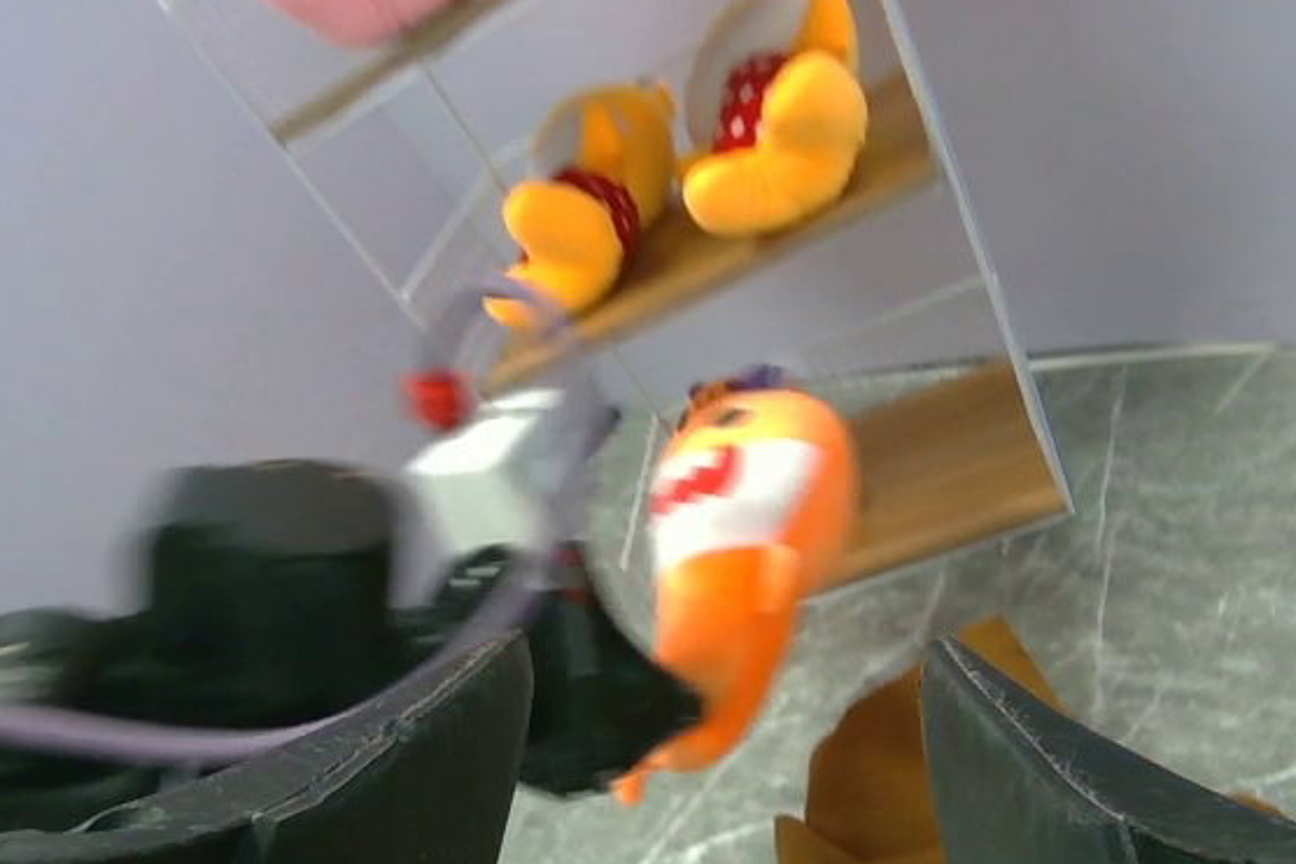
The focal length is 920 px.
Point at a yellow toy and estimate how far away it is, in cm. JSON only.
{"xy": [602, 154], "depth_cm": 53.8}
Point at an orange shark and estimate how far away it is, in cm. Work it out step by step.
Pixel: (758, 473)
Opposite edges: (721, 758), (768, 390)
Size in pixels = √((768 - 721)² + (758 - 390)²) = 371 px
Physical size ≈ 18.3 cm
Distance from the camera = focal length · physical size / size in pixels = 920 · 18.3 / 371 = 45.4 cm
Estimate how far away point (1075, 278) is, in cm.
67.3
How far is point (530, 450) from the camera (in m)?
0.33
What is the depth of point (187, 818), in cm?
7.5
